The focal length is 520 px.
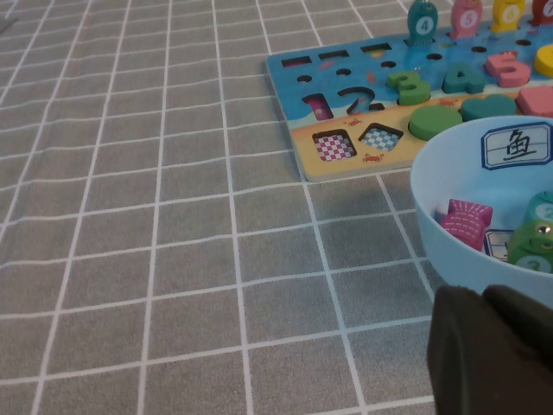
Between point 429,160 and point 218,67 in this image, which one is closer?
point 429,160

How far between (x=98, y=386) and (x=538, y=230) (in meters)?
0.221

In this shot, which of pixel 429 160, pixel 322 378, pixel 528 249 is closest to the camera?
pixel 322 378

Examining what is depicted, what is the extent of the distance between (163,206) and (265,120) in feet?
0.365

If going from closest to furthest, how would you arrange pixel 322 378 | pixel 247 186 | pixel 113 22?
pixel 322 378 → pixel 247 186 → pixel 113 22

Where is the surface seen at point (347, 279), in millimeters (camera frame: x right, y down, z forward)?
(37, 35, 276)

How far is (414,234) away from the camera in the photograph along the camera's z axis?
29.6 cm

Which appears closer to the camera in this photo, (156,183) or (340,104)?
(156,183)

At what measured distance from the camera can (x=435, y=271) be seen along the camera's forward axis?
0.275 metres

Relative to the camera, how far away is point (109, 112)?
427 mm

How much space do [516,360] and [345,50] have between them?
1.369 feet

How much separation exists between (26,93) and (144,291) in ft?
0.913

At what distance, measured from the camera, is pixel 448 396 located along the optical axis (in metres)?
0.104

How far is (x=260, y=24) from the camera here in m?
0.532

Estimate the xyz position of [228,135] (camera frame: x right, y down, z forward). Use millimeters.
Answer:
(-36, -57, 387)

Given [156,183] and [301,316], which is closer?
[301,316]

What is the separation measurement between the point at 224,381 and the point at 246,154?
17.5cm

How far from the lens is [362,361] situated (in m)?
0.239

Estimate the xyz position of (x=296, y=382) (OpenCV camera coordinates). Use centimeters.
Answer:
(0.8, 7.6, 23.4)

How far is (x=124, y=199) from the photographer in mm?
343

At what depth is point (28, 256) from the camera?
1.019ft

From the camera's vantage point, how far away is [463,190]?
0.306 m

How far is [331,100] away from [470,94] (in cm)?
10.1
